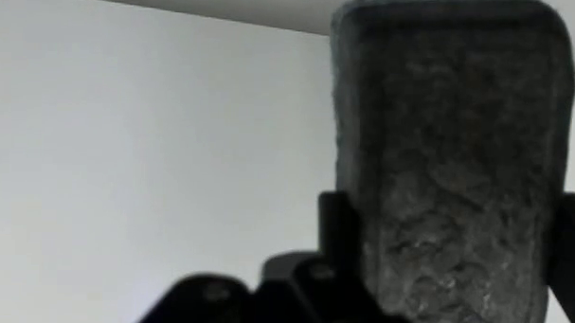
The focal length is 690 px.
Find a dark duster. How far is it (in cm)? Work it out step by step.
Position in the image: (456, 195)
Edges: (348, 196), (562, 189)
Size in pixels = √((562 − 348)² + (196 − 189)²) = 214 px
True size ≈ 4.8 cm
Depth = focal length × true size / size in pixels = 690 × 4.8 / 214 = 15.5 cm
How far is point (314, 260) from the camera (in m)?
0.127
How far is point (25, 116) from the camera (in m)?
0.355
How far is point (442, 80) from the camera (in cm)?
14.6
